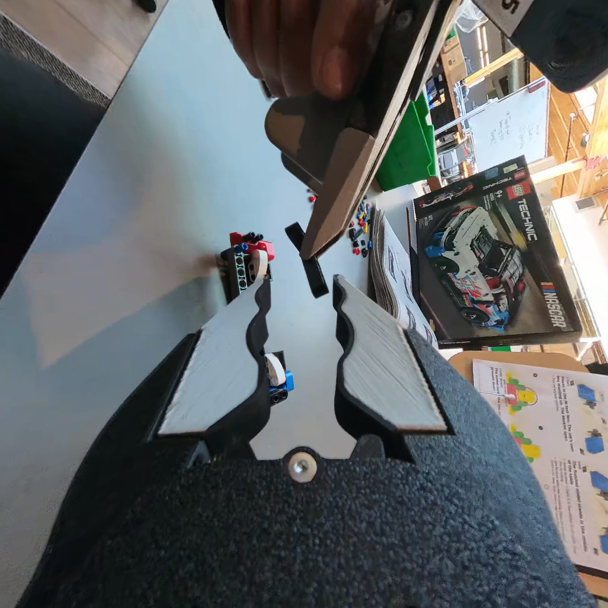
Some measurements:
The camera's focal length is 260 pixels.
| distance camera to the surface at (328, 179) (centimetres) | 12.0 |
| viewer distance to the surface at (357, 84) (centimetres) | 11.2 |
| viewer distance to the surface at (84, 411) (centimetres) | 11.9 |
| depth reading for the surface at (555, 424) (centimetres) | 42.8 |
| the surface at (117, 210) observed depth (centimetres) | 14.4 |
